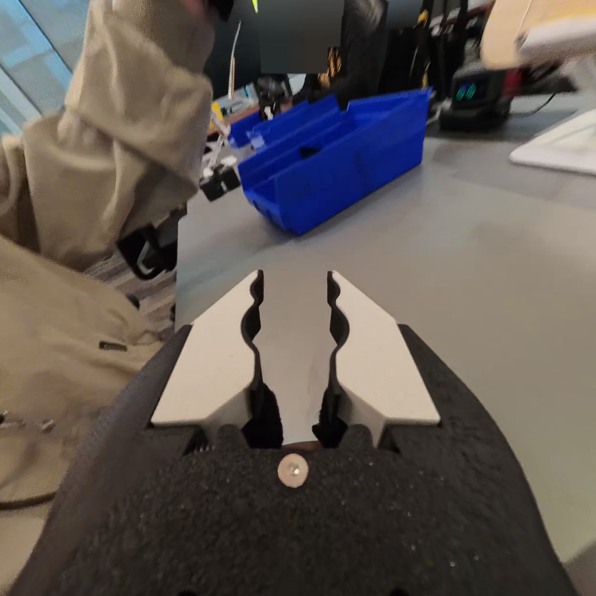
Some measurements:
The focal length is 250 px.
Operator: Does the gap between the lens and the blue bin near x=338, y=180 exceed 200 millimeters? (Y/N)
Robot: Y
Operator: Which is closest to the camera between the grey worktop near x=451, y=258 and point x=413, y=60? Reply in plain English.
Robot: the grey worktop near x=451, y=258
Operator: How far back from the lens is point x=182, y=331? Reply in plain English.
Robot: Around 90 millimeters.
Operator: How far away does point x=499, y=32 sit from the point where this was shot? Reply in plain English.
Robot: Around 296 millimeters.
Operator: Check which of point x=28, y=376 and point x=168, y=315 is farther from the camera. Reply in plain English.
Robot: Point x=168, y=315, I'd say.
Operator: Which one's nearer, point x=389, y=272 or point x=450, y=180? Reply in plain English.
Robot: The closer one is point x=389, y=272.
